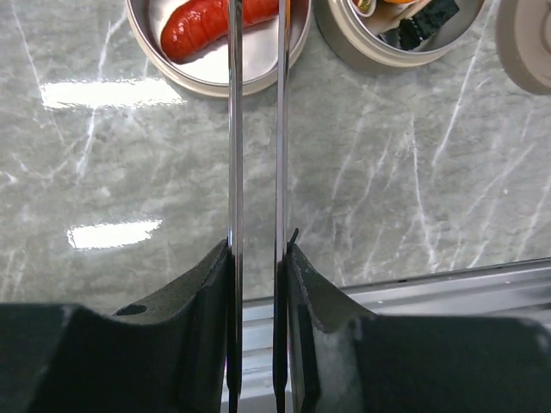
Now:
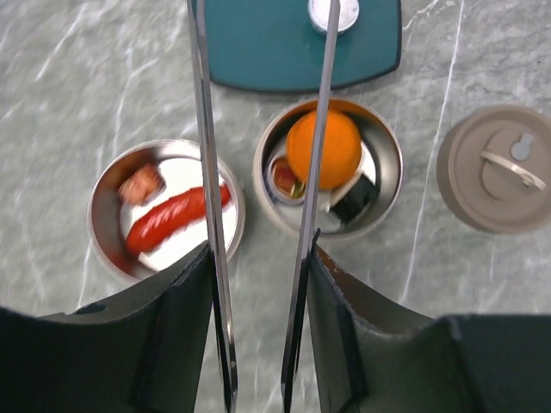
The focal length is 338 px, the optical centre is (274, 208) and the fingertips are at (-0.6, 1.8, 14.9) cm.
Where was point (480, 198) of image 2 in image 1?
[536, 50]
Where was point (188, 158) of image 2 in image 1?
out of view
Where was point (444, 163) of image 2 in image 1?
[512, 3]
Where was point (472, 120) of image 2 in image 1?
out of view
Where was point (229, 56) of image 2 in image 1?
out of view
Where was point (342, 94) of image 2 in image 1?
out of view
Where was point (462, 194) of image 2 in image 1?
[521, 42]
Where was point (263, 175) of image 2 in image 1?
out of view
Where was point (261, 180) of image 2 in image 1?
out of view
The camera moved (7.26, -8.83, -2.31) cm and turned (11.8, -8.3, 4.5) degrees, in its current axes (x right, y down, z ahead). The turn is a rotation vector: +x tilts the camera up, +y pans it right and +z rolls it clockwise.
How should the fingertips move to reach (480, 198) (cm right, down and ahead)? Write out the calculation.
Same point in image 1: (536, 50)
Lens distortion: small
Without the rotation = (536, 50) rotated by (-11.8, 8.3, -4.5) degrees = (586, 92)
Disparity in x = 586 - 480 = 106 px
Pixels from centre = 586 - 274 = 312 px
Depth = (focal length · move right - pixels from centre · move ahead) / disparity = (338 · 7.26 - 312 · (-2.31)) / 106 = (2453.88 - (-720.72)) / 106 = 3174.6 / 106 = 29.9 cm
Right of the camera ≈ 18.5 cm
Down from the camera ≈ -0.9 cm
From the fingertips = (right, down, depth) - fingertips = (18.5, -0.9, 29.9) - (-0.6, 1.8, 14.9) = (19.1, -2.7, 15.0) cm
Is that point where the fingertips would close? no
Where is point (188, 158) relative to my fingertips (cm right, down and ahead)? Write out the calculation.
Same point in image 1: out of view, so can't triangulate
Depth by eye ≈ 29.4 cm
Right of the camera = (x - centre x) · depth / focal length = (188 - 274) · 29.4 / 338 = -7.5 cm
Down from the camera = (y - centre y) · depth / focal length = (158 - 208) · 29.4 / 338 = -4.3 cm
From the fingertips = (right, down, depth) - fingertips = (-7.5, -4.3, 29.4) - (-0.6, 1.8, 14.9) = (-6.9, -6.1, 14.5) cm
Is that point where the fingertips would close? no
